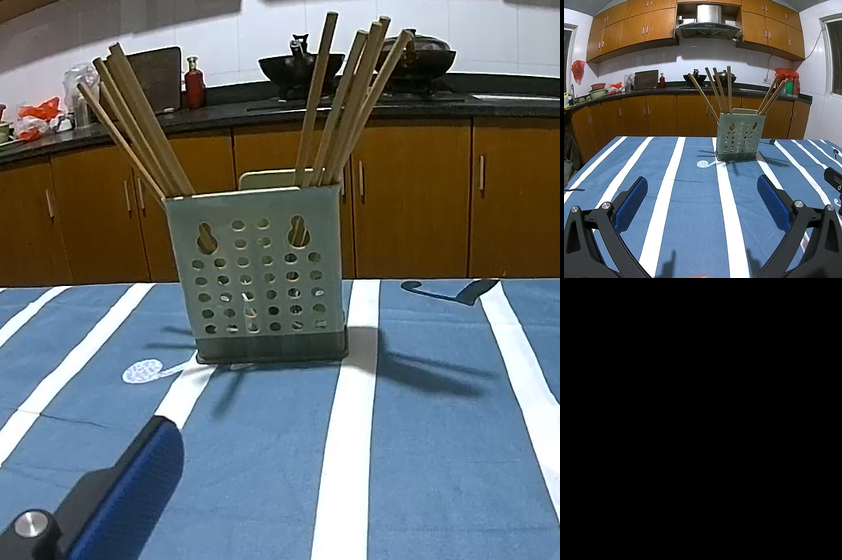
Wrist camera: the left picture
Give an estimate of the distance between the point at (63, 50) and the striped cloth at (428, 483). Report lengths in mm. 2576 millimetres
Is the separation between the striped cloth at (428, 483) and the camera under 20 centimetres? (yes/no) no
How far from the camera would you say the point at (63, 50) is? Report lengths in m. 2.125 metres
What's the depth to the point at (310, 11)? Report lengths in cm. 185.4 centimetres
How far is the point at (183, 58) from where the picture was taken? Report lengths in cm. 203.3 centimetres
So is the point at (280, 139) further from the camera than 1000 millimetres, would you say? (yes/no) yes
